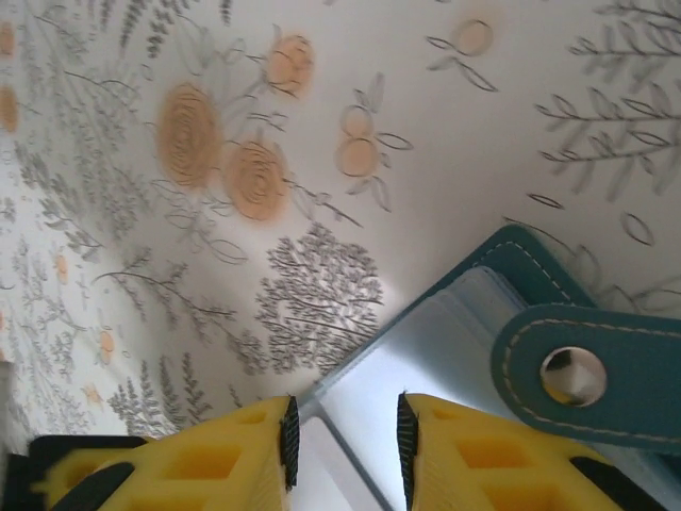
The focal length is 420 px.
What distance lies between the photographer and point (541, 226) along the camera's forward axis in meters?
0.097

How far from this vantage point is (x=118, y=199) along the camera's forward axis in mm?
197

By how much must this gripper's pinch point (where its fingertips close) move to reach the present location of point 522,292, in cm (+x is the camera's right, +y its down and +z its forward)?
(4.2, -2.7, 0.7)

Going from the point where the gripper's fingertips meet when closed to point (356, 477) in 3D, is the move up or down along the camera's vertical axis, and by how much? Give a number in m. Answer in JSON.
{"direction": "down", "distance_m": 0.037}

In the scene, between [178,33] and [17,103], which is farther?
[17,103]

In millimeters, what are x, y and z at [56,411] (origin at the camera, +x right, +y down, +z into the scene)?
(-194, 106, 278)

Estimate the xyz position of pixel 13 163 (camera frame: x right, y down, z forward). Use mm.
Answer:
(-210, -58, 261)

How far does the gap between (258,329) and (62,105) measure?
16.8 centimetres

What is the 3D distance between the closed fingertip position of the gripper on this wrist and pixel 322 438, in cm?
5.9

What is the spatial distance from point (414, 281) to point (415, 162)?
0.033m

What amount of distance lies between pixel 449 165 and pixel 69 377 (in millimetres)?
270

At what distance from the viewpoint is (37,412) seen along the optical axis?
0.980ft

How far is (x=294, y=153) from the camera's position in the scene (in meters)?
0.134

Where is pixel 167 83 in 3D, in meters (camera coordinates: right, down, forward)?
(-0.071, -0.069, 0.165)

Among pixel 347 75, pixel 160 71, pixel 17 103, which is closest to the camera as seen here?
pixel 347 75

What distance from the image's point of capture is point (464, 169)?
0.105 metres

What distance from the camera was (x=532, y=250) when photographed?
0.098 m

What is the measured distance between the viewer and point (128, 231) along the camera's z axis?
0.644ft

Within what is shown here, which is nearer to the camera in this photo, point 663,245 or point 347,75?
point 663,245

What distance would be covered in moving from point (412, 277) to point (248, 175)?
70 millimetres

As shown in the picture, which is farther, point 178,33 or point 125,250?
point 125,250

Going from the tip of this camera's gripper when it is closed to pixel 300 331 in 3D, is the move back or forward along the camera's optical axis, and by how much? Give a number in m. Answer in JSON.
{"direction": "forward", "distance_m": 0.050}

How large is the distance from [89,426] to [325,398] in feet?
0.637

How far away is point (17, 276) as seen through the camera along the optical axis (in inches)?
11.15

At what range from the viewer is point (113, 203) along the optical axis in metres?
0.200

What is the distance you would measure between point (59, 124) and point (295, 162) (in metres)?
0.167

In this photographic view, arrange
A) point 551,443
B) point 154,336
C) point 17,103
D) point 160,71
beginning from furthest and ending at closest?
1. point 17,103
2. point 154,336
3. point 160,71
4. point 551,443
